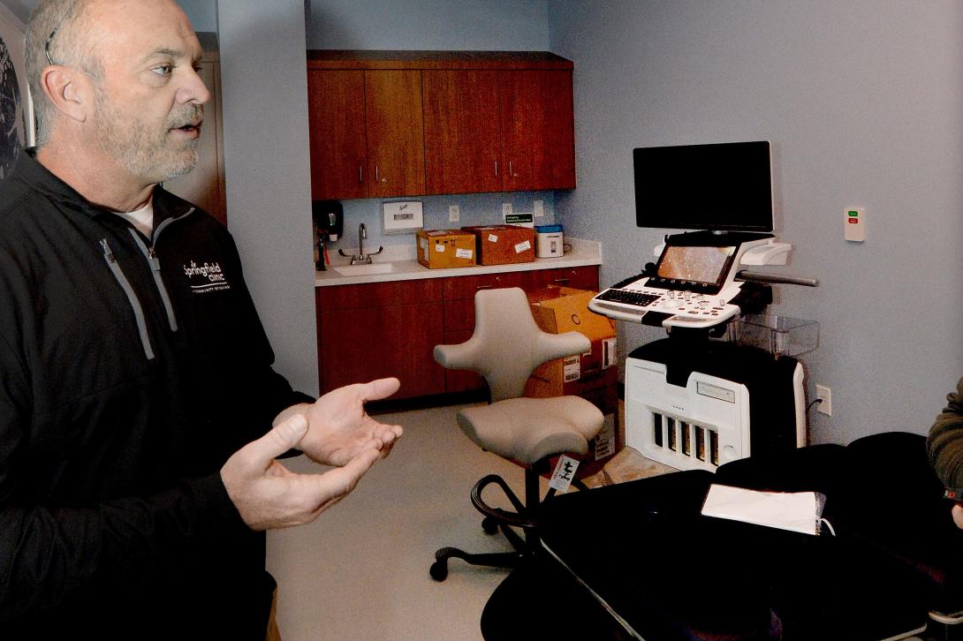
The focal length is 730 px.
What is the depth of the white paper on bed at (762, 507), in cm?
206.4
